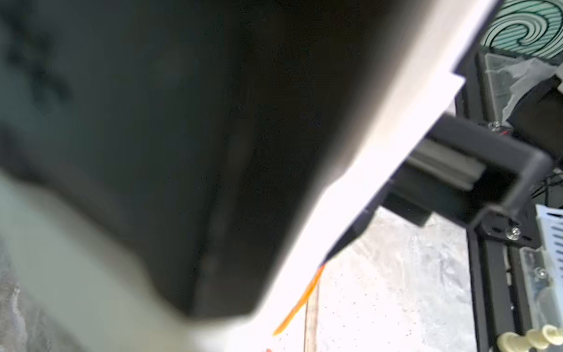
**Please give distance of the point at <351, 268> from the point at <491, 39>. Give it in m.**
0.528m

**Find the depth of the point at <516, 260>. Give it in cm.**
43.7cm

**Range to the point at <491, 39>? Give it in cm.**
68.9cm

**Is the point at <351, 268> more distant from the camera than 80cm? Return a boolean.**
False

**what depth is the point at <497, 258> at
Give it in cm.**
43.7cm

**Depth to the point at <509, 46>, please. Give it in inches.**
27.4in

